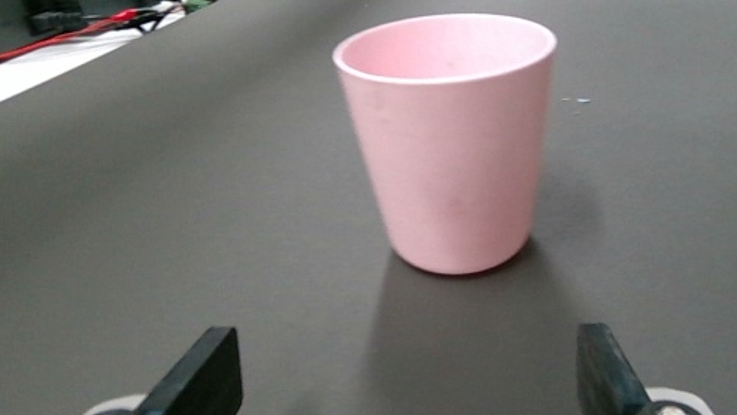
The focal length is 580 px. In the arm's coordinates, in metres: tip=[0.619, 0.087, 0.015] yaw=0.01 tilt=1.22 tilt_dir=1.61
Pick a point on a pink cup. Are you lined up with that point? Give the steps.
Pink cup: pixel (446, 90)
Spot straight below the gripper: (418, 395)
Error right in the picture ≈ 0.016 m
Error up in the picture ≈ 0.038 m
Picture right, in the arm's axes = (cos(yaw), sin(yaw)) = (cos(0.01), sin(0.01)) = (1.000, 0.010)
Picture up, in the arm's axes = (-sin(yaw), cos(yaw)) = (-0.010, 1.000)
Move = error right * picture right + error up * picture up = 0.016 * (1.000, 0.010) + 0.038 * (-0.010, 1.000) = (0.016, 0.038) m
Target = tip + move = (0.619, 0.087) + (0.016, 0.038) = (0.635, 0.125) m
Distance to move = sqrt(0.016^2 + 0.038^2) = 0.041 m
Lined up (within 0.02 m)? 0.041 >= 0.02, so no
